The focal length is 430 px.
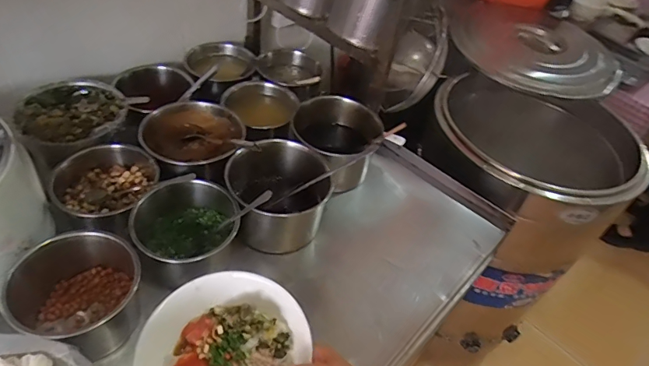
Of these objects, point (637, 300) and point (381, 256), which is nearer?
point (381, 256)

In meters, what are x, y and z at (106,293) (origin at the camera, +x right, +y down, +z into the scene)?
(-0.288, 0.146, 0.574)

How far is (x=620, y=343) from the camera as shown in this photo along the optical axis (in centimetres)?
187.3

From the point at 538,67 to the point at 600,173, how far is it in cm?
28.3

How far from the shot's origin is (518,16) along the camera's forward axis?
1.244 metres

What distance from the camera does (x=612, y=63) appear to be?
1168mm

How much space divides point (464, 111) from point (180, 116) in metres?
0.701

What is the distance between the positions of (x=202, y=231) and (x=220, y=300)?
125 mm

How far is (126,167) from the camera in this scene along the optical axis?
0.670m

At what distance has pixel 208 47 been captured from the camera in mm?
872

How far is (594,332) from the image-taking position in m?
1.872

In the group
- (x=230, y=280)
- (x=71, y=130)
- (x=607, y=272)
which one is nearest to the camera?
(x=230, y=280)

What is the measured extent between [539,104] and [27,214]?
1.021 meters

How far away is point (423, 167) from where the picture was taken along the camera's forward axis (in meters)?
0.826

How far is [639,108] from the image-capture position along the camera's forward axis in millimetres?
1425

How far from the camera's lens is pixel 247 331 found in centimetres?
50.2

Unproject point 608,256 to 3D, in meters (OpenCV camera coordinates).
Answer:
(1.146, 0.297, 1.755)

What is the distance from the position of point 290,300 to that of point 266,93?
0.431 meters

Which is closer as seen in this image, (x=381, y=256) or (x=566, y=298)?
(x=381, y=256)

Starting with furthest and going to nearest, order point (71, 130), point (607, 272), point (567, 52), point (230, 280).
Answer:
point (607, 272) > point (567, 52) > point (71, 130) > point (230, 280)

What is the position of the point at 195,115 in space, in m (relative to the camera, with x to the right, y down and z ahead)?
(-0.227, -0.119, 0.765)

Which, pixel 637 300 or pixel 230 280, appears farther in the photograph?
pixel 637 300

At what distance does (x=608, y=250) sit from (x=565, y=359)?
599 millimetres
